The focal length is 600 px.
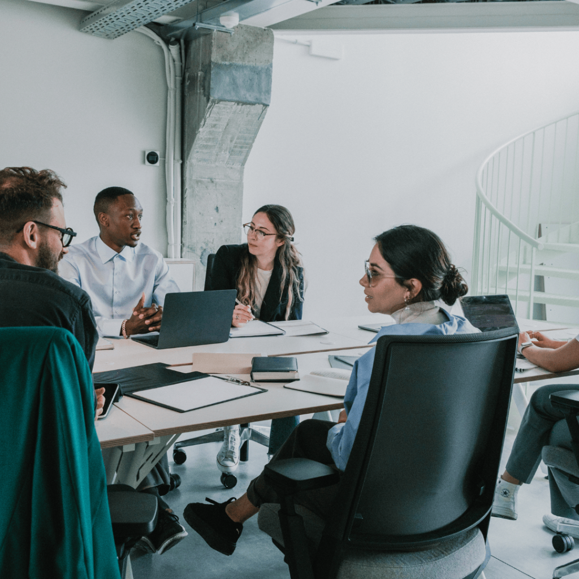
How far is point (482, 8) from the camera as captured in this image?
14.6 feet

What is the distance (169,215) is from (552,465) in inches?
139

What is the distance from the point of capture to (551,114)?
6.36 m

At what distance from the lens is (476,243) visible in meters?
4.98

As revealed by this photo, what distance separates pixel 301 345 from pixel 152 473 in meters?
0.80

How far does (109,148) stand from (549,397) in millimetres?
3622

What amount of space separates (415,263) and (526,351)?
90 cm

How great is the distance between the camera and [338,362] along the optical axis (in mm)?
2277

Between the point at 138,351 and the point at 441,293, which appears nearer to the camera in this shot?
the point at 441,293

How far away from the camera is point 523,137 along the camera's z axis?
5480 mm

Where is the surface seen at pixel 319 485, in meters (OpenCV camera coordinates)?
(0.06, 0.42, 1.28)

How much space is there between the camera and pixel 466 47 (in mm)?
5938

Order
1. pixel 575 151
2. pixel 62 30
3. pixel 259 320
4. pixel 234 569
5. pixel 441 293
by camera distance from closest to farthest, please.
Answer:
pixel 441 293 < pixel 234 569 < pixel 259 320 < pixel 62 30 < pixel 575 151

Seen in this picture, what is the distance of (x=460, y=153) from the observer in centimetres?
614

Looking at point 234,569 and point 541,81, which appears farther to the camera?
point 541,81

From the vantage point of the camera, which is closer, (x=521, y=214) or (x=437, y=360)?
(x=437, y=360)

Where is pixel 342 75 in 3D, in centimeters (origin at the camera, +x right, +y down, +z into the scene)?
(49, -195, 547)

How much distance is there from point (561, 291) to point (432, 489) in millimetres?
6021

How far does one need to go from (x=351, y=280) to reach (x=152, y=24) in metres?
2.84

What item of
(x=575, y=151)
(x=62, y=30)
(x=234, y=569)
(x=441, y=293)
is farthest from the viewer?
(x=575, y=151)

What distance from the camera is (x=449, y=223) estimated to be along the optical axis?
245 inches

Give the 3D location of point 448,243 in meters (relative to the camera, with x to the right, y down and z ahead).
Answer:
(1.63, -0.47, 6.20)

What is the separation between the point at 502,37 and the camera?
19.8 feet
